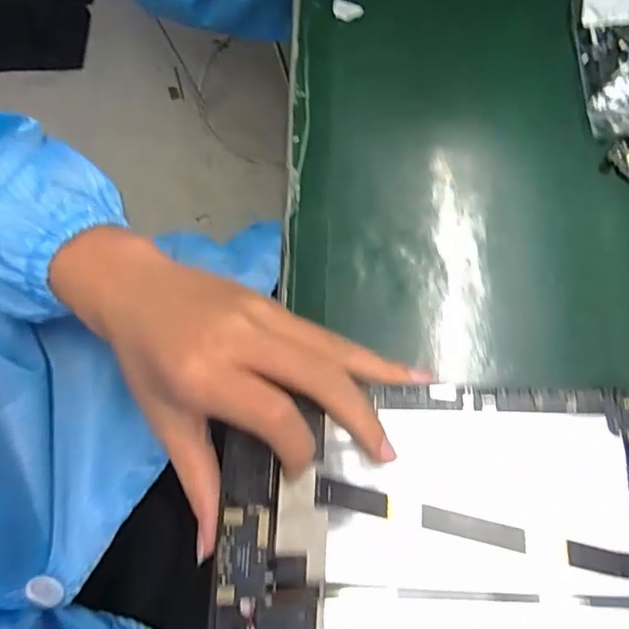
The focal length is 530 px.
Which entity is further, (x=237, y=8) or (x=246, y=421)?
(x=237, y=8)

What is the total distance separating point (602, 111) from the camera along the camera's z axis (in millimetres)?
287

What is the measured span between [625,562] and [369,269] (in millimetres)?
184

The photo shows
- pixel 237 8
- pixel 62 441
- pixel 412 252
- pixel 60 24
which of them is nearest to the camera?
pixel 412 252

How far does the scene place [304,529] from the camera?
24.6 cm

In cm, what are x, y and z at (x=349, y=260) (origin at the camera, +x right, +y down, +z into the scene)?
(2.1, -3.1, 30.0)

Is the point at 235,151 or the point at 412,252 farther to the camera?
the point at 235,151

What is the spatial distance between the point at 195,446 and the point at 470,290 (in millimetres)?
163

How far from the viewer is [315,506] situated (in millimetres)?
248

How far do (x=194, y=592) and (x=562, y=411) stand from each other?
0.348 metres

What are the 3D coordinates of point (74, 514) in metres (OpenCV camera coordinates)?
(-0.141, 0.118, 0.339)

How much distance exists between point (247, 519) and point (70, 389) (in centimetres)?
18.7

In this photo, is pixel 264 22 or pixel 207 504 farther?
pixel 264 22

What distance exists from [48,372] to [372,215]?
24.1 centimetres

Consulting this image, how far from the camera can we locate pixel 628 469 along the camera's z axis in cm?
23.2

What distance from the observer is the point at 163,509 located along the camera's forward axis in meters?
0.447

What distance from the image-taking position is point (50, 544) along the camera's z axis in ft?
1.071

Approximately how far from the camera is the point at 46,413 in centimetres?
36.4

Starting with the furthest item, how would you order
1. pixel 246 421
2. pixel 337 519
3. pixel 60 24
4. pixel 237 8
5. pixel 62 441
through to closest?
1. pixel 60 24
2. pixel 237 8
3. pixel 62 441
4. pixel 337 519
5. pixel 246 421

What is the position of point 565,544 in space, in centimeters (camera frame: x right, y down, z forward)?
(11.1, 10.1, 23.1)

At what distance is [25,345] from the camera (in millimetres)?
369

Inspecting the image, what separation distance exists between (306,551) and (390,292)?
136 mm

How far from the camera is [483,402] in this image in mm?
249
